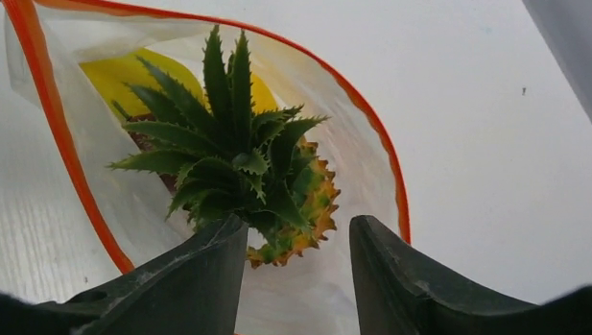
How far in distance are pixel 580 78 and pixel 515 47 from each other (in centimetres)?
9.7

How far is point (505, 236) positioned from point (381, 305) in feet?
1.20

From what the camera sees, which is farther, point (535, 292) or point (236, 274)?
point (535, 292)

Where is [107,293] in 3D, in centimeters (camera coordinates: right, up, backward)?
(-3.4, -2.3, -7.6)

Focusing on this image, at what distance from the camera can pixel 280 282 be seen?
343mm

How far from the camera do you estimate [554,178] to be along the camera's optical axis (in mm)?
442

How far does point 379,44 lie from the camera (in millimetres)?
448

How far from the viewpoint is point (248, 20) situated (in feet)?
1.39

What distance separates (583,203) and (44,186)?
526 mm

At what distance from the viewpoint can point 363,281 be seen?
0.391 feet

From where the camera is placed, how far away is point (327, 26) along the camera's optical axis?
442mm

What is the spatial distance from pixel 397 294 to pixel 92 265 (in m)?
0.30

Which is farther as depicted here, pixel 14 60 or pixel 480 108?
pixel 480 108

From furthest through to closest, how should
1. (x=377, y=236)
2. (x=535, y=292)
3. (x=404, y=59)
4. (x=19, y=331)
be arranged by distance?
(x=404, y=59), (x=535, y=292), (x=377, y=236), (x=19, y=331)

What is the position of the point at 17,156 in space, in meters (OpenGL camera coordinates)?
(-0.224, 0.008, -0.335)

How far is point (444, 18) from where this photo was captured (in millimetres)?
481

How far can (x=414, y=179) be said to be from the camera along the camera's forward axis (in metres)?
0.41

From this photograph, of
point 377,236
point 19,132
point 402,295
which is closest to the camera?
point 402,295

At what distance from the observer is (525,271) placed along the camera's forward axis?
15.72 inches

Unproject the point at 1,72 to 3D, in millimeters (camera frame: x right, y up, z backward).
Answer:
(-250, 81, -354)

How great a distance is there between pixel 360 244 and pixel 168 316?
0.07m

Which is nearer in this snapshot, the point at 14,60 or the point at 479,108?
the point at 14,60

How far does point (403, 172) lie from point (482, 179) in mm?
89
